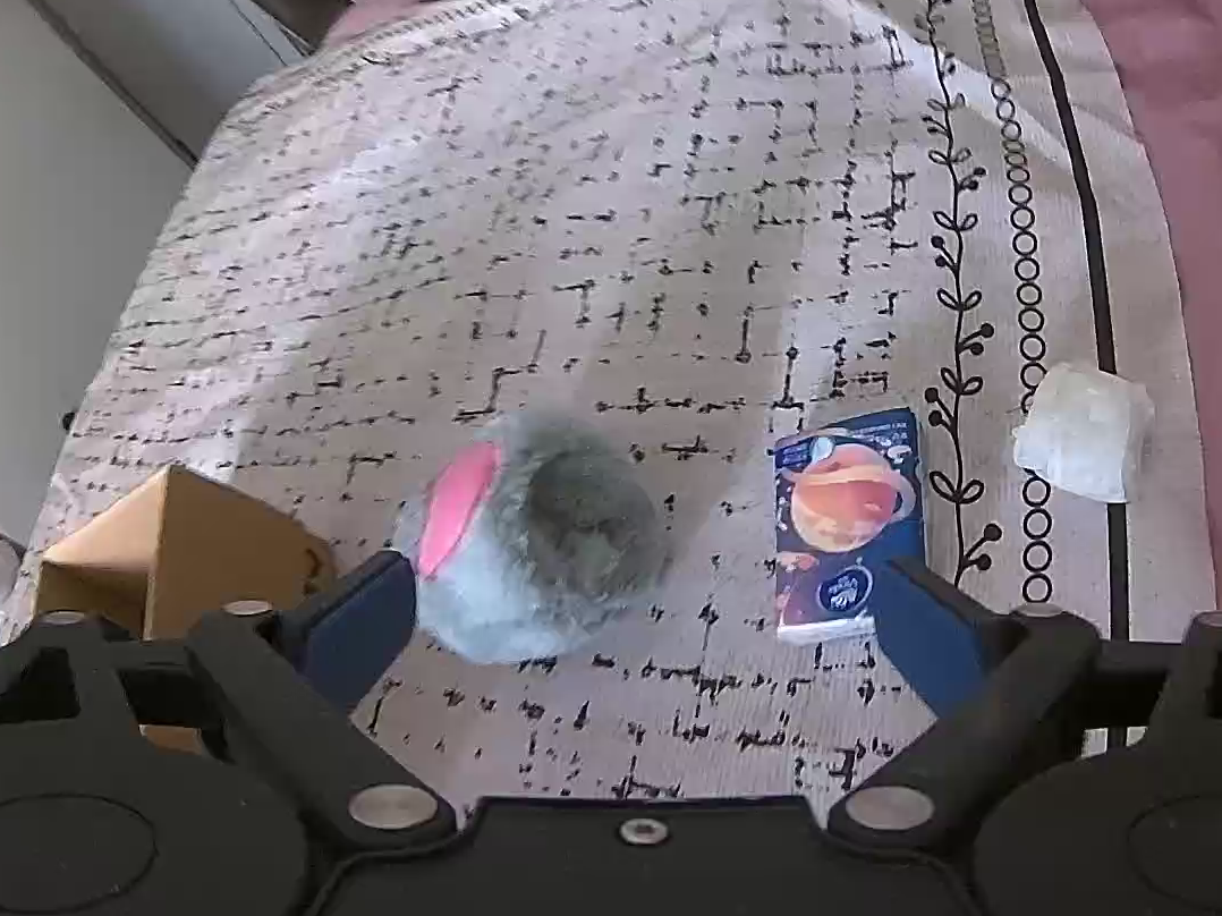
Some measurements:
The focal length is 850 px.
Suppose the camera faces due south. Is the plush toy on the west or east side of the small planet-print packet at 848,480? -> East.
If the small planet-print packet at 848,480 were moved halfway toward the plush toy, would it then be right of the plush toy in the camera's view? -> Yes.
